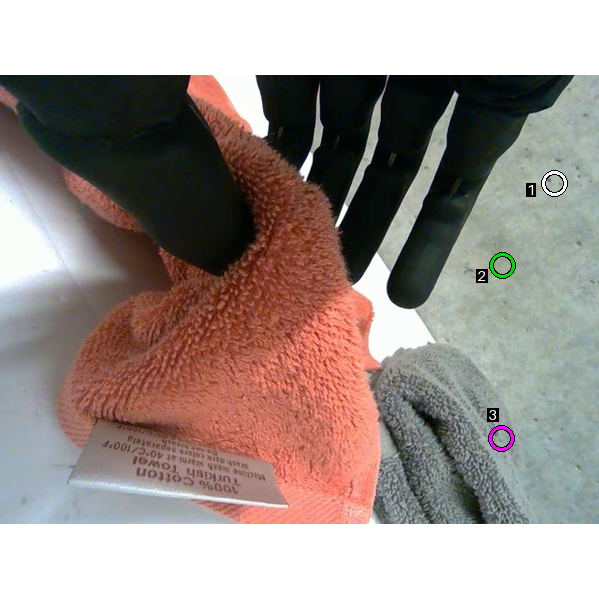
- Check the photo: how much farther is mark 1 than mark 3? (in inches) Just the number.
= 10
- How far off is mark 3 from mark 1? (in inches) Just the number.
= 17
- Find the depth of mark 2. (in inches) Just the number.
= 22
